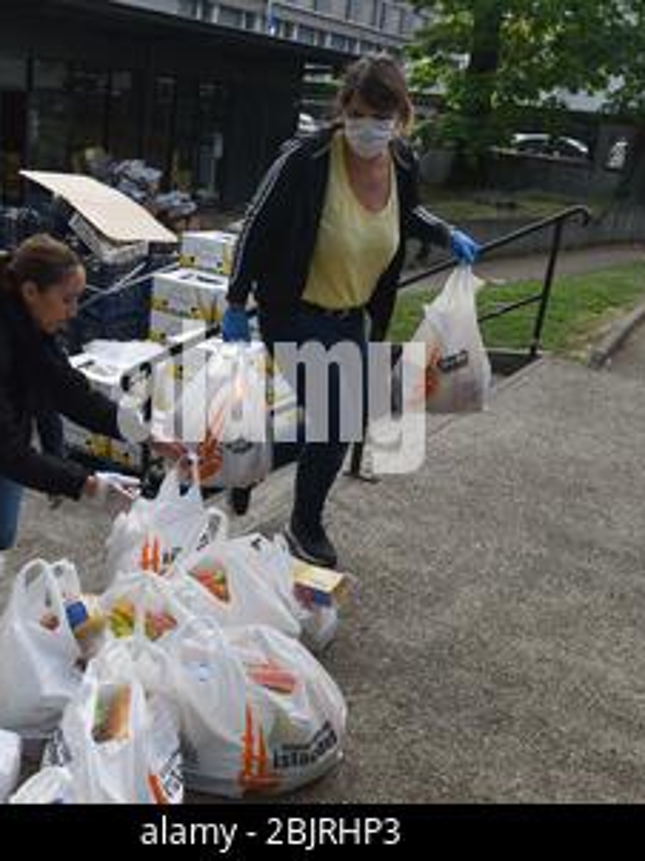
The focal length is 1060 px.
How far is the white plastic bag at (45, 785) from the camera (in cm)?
217.8
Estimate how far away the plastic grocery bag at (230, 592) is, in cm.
290.2
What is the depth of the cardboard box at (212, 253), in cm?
676.2
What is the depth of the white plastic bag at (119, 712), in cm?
237.1
